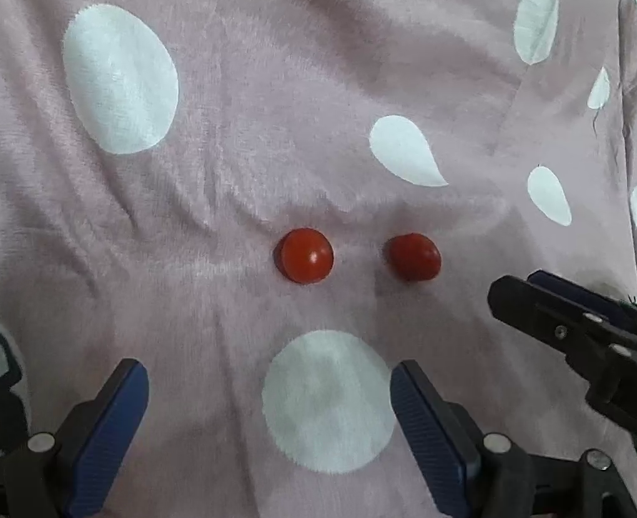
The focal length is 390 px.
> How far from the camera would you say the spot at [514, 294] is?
141 millimetres
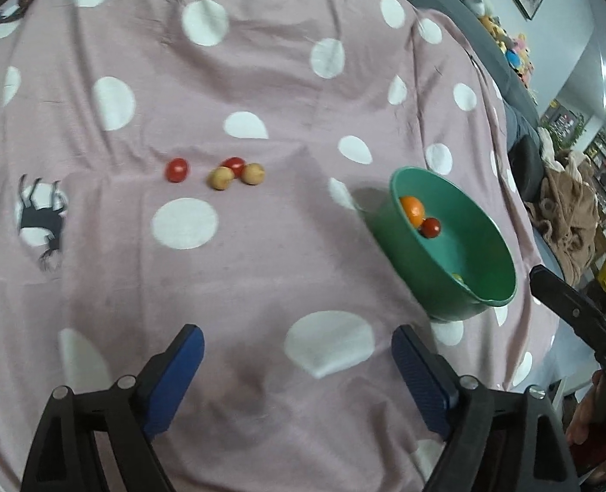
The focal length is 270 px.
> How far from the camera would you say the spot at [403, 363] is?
98 millimetres
